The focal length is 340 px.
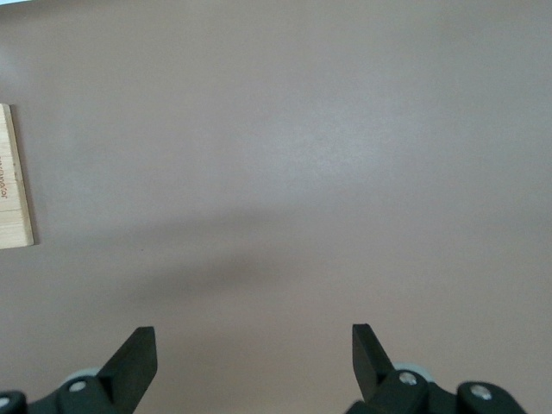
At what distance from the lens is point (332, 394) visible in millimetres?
597

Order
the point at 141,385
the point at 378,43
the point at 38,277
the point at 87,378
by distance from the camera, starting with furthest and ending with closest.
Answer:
1. the point at 38,277
2. the point at 378,43
3. the point at 141,385
4. the point at 87,378

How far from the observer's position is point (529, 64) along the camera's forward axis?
21.46 inches

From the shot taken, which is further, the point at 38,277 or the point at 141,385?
the point at 38,277

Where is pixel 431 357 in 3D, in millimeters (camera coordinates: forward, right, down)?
(590, 274, 266)

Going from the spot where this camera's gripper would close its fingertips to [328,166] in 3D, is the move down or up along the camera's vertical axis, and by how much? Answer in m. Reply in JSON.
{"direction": "up", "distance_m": 0.131}

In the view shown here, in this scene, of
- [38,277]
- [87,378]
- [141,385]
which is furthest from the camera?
[38,277]

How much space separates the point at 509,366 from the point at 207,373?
1.770 ft

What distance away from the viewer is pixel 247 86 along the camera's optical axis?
0.55m

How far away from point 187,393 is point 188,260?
246 mm

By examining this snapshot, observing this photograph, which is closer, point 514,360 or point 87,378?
point 87,378

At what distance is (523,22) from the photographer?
0.54m

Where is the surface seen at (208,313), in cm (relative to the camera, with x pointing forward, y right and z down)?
(58.7, -12.3, 18.5)

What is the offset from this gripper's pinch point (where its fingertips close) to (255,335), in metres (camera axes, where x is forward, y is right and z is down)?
(0.426, -0.029, 0.166)

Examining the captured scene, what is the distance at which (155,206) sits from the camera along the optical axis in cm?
57.2

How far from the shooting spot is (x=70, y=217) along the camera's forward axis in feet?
1.89

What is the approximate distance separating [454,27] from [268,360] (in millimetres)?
647

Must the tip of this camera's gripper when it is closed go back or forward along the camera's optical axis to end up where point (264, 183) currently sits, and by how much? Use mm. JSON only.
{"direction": "forward", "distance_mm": 403}

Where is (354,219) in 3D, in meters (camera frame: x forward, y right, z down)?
(0.571, 0.130, 0.019)

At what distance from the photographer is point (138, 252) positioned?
57.9 cm

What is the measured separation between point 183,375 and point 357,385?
314 mm

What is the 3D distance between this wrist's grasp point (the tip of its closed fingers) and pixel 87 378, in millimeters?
75

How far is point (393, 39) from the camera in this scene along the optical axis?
54.4 cm

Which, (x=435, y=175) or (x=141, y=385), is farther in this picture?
(x=435, y=175)

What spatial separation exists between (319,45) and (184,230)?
385mm

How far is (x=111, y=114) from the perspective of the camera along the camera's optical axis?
1.836 feet

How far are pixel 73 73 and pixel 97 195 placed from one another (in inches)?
8.14
